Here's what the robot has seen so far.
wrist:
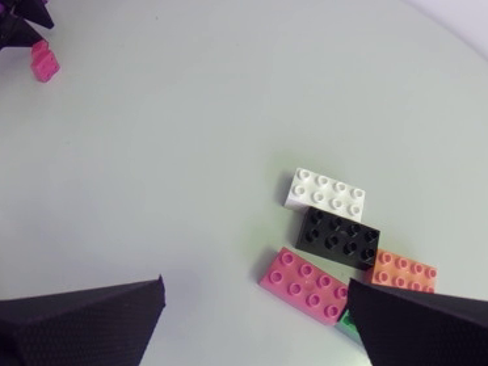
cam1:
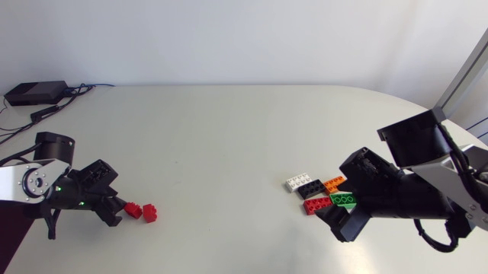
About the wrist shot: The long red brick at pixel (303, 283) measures 0.033 m across.
